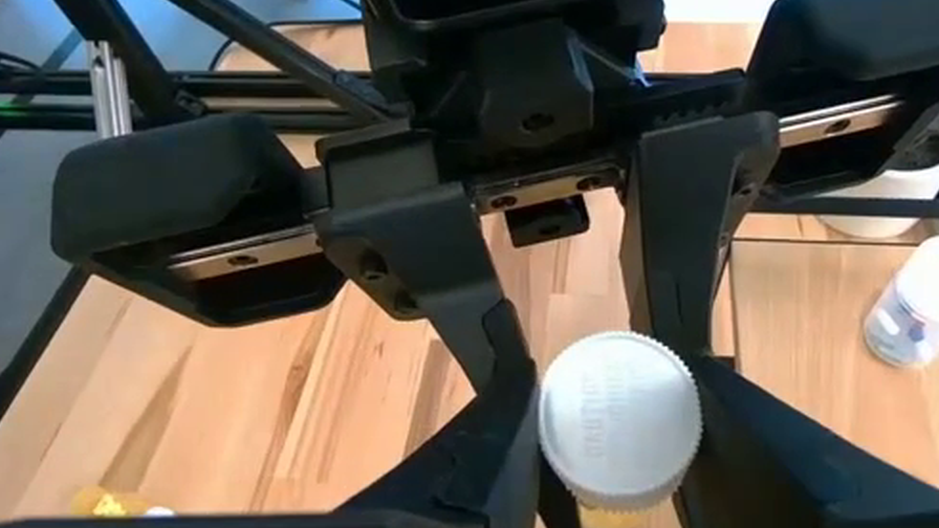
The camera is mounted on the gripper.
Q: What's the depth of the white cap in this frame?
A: ~0.094 meters.
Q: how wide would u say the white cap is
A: ~0.025 meters.
